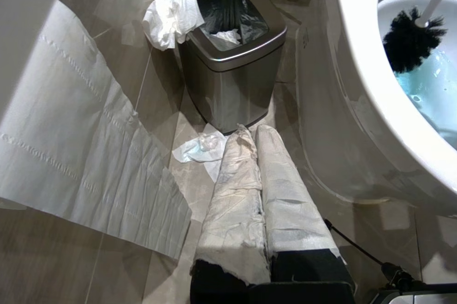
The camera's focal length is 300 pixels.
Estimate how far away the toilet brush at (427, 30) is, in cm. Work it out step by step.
True size ≈ 8.8 cm
Edges: (404, 10), (440, 42)
Size in pixels = √((440 − 404)² + (42 − 10)²) = 48 px
Depth = focal length × true size / size in pixels = 300 × 8.8 / 48 = 55.0 cm
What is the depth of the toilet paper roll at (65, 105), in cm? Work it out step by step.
True size ≈ 10.4 cm
Edges: (34, 208), (88, 33)
Size in pixels = √((88 − 34)² + (208 − 33)²) = 183 px
Depth = focal length × true size / size in pixels = 300 × 10.4 / 183 = 17.0 cm
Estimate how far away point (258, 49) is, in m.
0.547
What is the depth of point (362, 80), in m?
0.373
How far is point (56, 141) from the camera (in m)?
0.170
